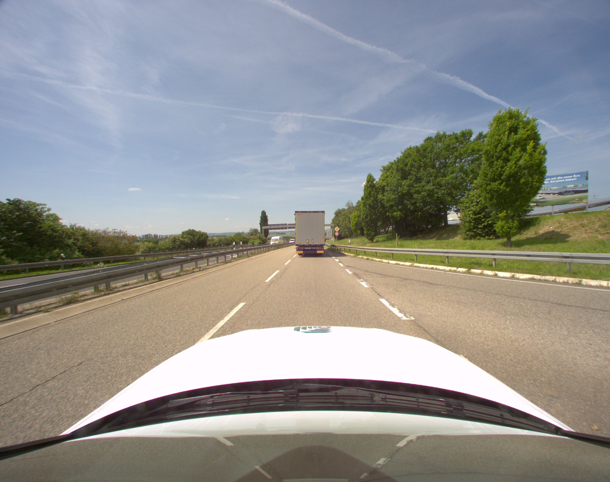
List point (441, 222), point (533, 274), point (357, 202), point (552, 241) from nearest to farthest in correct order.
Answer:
point (533, 274), point (552, 241), point (441, 222), point (357, 202)

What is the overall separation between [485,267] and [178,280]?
39.9 ft

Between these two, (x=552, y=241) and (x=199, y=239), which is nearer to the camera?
(x=552, y=241)

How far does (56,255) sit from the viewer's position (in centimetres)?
1777

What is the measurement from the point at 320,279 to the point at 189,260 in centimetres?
569

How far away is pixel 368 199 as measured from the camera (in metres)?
32.2

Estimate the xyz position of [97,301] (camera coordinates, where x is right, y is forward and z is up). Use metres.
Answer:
(-5.13, 5.51, -1.46)

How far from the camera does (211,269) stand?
1175cm

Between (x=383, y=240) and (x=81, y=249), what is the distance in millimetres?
34209

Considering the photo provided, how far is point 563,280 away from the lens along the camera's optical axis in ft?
23.3

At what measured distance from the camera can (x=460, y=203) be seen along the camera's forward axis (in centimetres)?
2402

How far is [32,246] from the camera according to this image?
60.6 ft

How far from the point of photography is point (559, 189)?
22.6m

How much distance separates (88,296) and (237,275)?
5079 mm

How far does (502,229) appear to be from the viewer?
512 inches

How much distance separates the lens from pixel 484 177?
13.3 meters

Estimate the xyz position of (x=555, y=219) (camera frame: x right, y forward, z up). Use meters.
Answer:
(17.12, 15.84, 1.36)

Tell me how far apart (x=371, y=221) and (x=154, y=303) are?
2965 centimetres

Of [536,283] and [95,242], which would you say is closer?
[536,283]

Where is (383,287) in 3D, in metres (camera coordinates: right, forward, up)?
(2.38, 7.29, -1.51)

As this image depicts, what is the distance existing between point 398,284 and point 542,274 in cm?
482

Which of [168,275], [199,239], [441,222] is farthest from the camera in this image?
[199,239]
